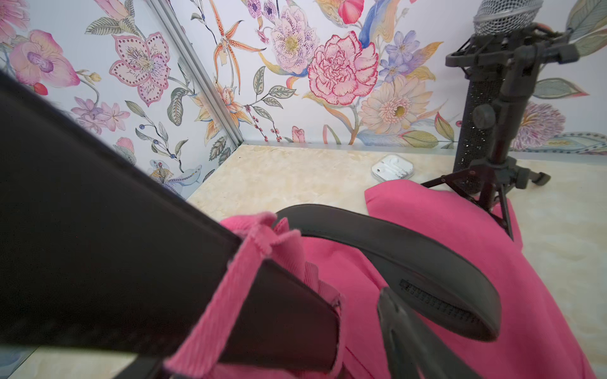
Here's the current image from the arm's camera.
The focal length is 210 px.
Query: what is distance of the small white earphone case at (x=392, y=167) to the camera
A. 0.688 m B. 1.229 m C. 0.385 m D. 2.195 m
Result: C.
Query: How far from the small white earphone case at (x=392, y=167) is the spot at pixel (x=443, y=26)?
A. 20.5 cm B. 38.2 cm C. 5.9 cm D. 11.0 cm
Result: A.
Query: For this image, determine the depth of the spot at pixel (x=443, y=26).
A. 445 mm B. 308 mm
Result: B.
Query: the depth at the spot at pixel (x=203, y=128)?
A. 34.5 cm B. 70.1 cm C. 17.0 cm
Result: B.
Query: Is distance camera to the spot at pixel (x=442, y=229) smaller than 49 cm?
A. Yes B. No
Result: A.
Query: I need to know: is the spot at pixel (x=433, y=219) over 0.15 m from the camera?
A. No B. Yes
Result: B.
